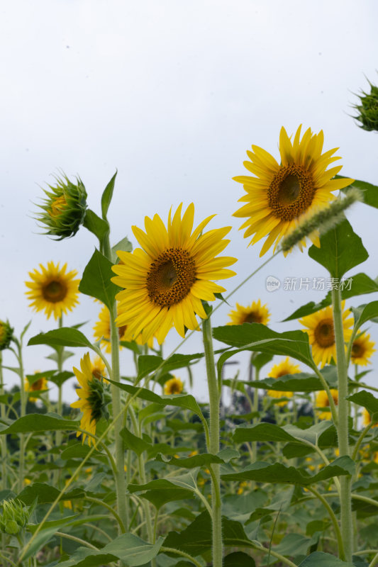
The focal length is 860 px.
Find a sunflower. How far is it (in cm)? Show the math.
Position in the image: (170, 276)
Edges: (130, 337), (210, 216)
Apparent span = sqrt((210 - 130)**2 + (337 - 216)**2) = 145 px
Real span ~ 18.4 cm
Depth = focal length * real span / apparent span = 860 * 18.4 / 145 = 109.1 cm
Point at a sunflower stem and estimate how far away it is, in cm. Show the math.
Position in the image: (342, 425)
Edges: (336, 289), (351, 561)
Apparent span = sqrt((351 - 336)**2 + (561 - 289)**2) = 272 px
Real span ~ 35.0 cm
Depth = focal length * real span / apparent span = 860 * 35.0 / 272 = 110.7 cm
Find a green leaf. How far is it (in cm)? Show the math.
Position in the image: (291, 472)
Edges: (222, 476), (352, 469)
Apparent span = sqrt((352 - 222)**2 + (476 - 469)**2) = 130 px
Real span ~ 15.4 cm
Depth = focal length * real span / apparent span = 860 * 15.4 / 130 = 101.9 cm
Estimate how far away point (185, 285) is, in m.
1.084
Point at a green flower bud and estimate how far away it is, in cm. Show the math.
Position in the image: (63, 208)
Edges: (57, 239), (76, 177)
Apparent span = sqrt((76 - 57)**2 + (239 - 177)**2) = 65 px
Real span ~ 9.0 cm
Depth = focal length * real span / apparent span = 860 * 9.0 / 65 = 119.1 cm
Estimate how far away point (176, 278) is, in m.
1.094
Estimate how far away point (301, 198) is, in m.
1.137
